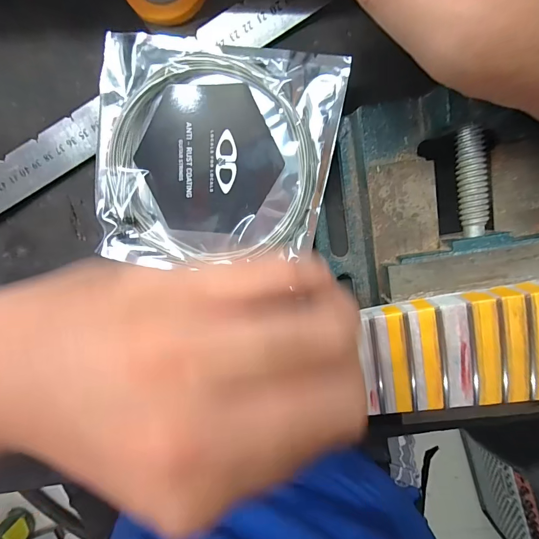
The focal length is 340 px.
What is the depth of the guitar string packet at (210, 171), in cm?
21.9
